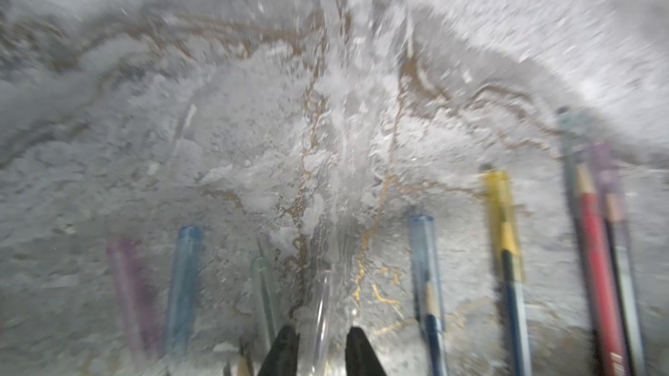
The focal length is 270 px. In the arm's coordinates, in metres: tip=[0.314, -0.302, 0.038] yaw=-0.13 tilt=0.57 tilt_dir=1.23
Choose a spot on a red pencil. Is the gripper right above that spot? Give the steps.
Red pencil: pixel (594, 239)
Where the gripper would land: (317, 322)
Error right in the image ≈ 0.131 m
Error up in the image ≈ 0.031 m
Image right, in the arm's axes = (cos(yaw), sin(yaw)) = (cos(-0.13), sin(-0.13)) = (0.992, -0.130)
Image up, in the arm's axes = (-sin(yaw), cos(yaw)) = (0.130, 0.992)
Move = error right × image right + error up × image up = 0.131 × (0.992, -0.130) + 0.031 × (0.130, 0.992) = (0.134, 0.014) m
Target = tip + move = (0.314, -0.302) + (0.134, 0.014) = (0.448, -0.288) m
Distance to move = √(0.134² + 0.014²) = 0.135 m
Lined up (within 0.02 m)? 0.135 ≥ 0.02, so no
